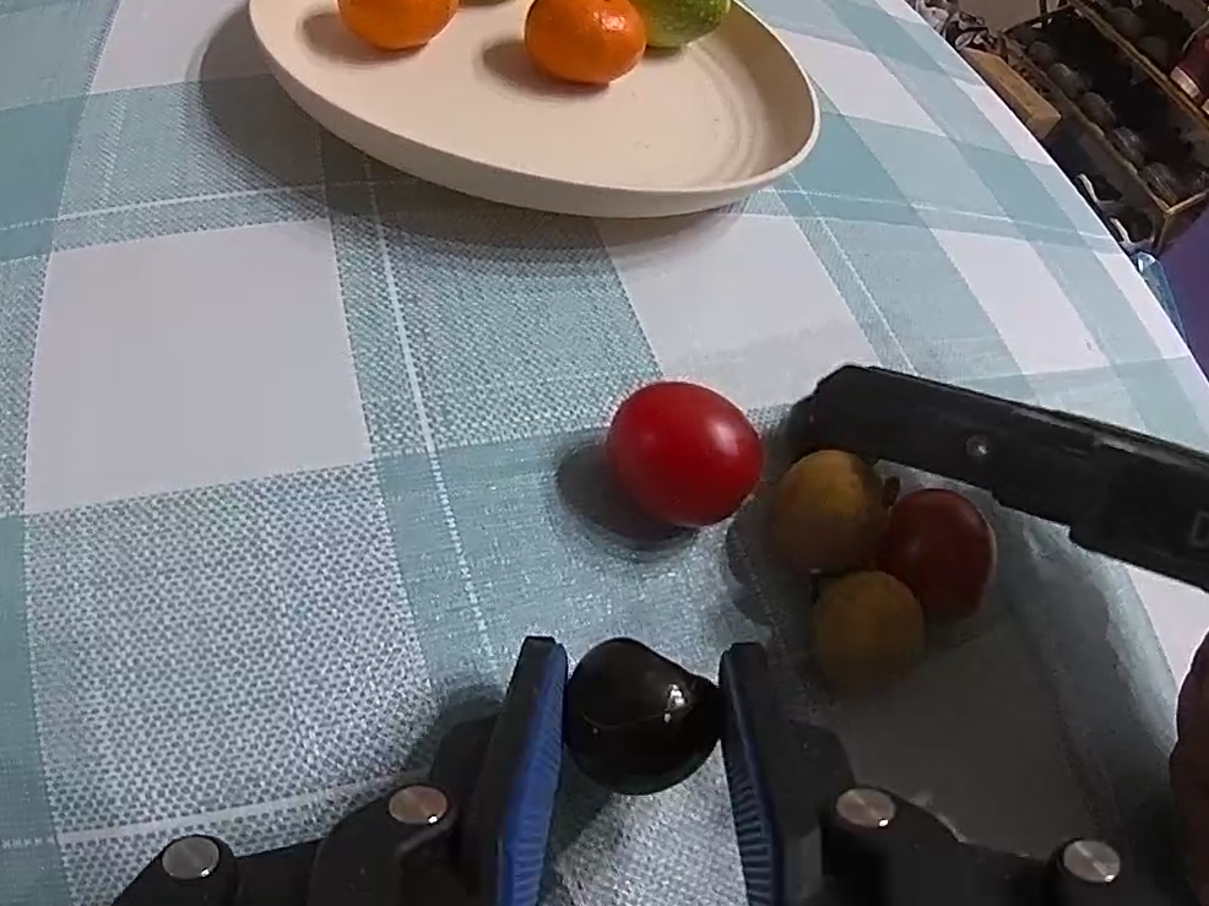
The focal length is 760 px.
the shoe rack at (1199,50) z-depth (cm) = 121
depth reading for the small black tomato at (638,727) (cm) = 12
the red tomato at (686,470) depth value (cm) = 16
width (the red tomato at (686,470)) (cm) = 4
camera-to-cream oval plate at (663,190) distance (cm) = 20
